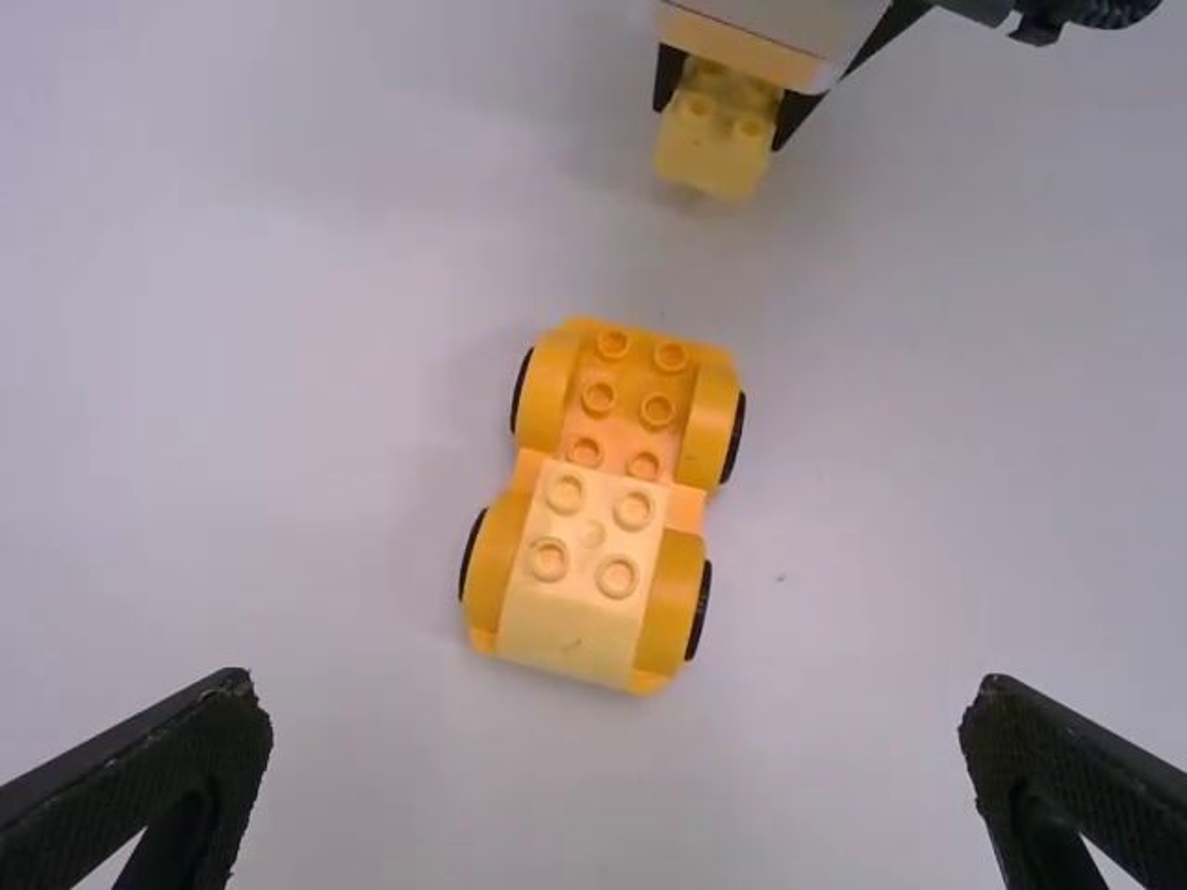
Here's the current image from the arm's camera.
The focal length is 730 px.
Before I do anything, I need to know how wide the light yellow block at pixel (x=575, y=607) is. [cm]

3.1

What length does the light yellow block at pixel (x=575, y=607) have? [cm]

4.8

